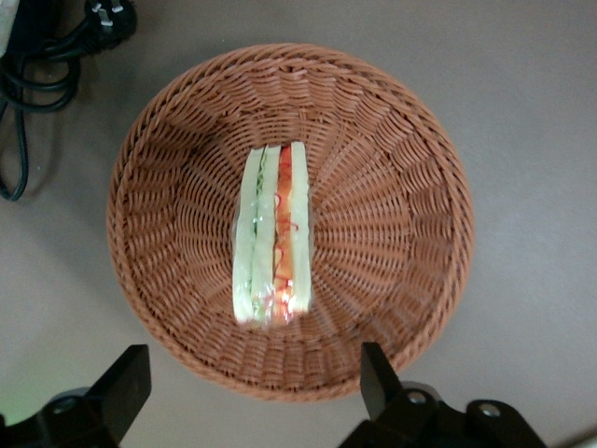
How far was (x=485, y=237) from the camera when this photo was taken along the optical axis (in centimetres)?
31.6

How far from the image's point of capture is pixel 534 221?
0.31 metres

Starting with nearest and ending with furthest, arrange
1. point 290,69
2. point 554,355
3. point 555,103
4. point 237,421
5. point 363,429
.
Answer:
point 363,429 < point 290,69 < point 555,103 < point 554,355 < point 237,421

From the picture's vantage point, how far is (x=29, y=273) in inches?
15.42

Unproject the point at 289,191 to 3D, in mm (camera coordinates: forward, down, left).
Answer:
(264, -27, 8)

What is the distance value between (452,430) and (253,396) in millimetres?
256

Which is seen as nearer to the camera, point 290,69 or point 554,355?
point 290,69

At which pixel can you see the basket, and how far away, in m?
(359, 219), 0.315 m

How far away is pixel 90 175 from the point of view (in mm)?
354

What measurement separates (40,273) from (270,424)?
0.30m

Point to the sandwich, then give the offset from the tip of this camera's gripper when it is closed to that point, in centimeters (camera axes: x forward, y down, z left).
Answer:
(272, 233), offset (8.0, -4.9, 0.7)

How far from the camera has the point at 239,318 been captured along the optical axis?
0.708 feet

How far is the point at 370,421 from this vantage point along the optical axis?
0.09m

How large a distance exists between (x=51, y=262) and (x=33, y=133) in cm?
13.4

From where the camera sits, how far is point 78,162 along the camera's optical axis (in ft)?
1.16

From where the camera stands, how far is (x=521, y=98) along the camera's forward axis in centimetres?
28.6

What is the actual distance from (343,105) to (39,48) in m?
0.27

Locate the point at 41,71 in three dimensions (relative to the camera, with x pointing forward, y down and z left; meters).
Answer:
(0.332, -0.145, 0.239)

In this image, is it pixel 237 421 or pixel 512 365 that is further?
pixel 237 421
